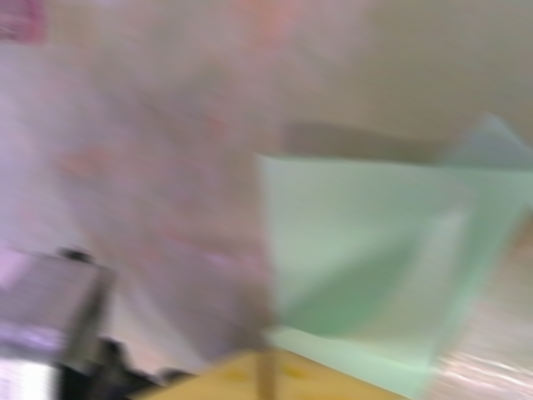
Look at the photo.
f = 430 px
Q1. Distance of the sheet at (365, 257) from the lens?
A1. 5.2 in

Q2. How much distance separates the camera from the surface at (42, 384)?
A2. 4.3 in

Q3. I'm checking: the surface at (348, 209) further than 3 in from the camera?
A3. Yes

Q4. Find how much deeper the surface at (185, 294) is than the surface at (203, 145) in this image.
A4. 1.2 in

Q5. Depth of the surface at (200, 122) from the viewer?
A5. 7.2 in

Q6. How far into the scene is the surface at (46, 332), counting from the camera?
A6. 4.2 in

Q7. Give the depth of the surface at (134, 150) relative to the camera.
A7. 8.9 in

